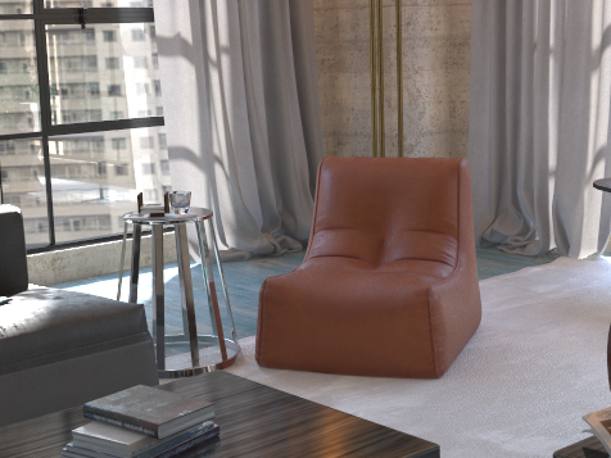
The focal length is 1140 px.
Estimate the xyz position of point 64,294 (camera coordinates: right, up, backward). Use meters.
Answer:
(-0.89, -0.24, -4.19)

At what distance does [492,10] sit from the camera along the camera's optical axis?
6.69 m

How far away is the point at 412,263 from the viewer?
462cm

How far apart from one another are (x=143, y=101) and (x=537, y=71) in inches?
88.6

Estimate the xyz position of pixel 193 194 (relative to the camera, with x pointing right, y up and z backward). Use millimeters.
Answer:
(-650, 201, -6586)

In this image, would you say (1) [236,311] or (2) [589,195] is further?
(2) [589,195]

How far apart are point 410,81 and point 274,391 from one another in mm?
4214

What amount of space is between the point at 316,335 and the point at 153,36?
2804 millimetres

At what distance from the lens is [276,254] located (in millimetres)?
6738

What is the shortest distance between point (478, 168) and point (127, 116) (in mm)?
2128

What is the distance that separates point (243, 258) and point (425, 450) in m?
4.02

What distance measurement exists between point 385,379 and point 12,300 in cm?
141

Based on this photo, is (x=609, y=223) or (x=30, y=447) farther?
(x=609, y=223)

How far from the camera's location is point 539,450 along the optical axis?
351 centimetres

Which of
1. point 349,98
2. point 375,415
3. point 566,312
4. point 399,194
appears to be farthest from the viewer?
point 349,98

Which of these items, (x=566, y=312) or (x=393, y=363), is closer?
(x=393, y=363)

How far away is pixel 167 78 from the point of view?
21.0ft

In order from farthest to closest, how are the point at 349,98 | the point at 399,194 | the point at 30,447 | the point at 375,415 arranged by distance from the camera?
the point at 349,98
the point at 399,194
the point at 375,415
the point at 30,447

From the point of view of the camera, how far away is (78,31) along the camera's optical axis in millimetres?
6227

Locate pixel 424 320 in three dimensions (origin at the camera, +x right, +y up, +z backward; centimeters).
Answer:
(44, -34, -424)

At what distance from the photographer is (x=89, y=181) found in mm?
6368

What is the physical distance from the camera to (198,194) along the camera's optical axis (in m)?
6.58

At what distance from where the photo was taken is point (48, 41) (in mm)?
6113
